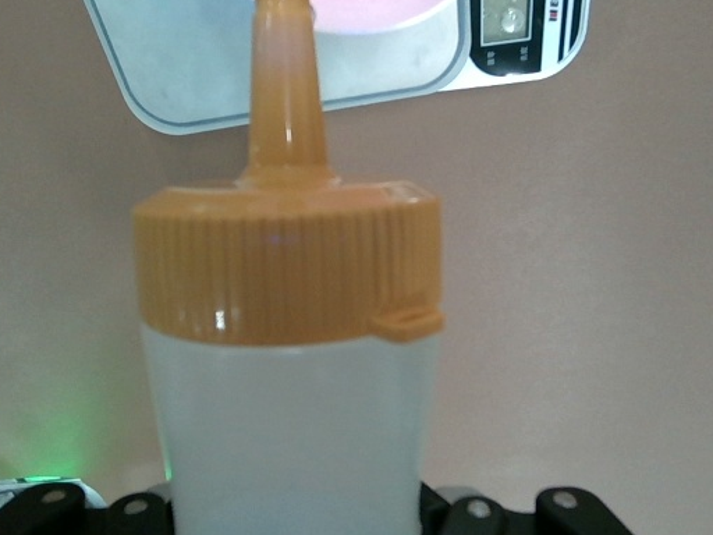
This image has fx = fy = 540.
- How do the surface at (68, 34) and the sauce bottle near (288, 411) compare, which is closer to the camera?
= sauce bottle near (288, 411)
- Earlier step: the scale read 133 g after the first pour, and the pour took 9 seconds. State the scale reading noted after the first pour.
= 133 g
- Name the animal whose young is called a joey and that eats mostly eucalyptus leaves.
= The koala
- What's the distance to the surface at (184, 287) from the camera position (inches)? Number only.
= 2.9
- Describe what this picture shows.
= A squeeze bottle with a nozzle top is held between dark gripper fingers above a plain brownish surface, with part of a digital scale behind it.
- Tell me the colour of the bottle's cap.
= The bottle's cap is orange.
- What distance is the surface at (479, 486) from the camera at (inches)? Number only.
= 18.3
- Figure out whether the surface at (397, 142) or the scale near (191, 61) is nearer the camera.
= scale near (191, 61)
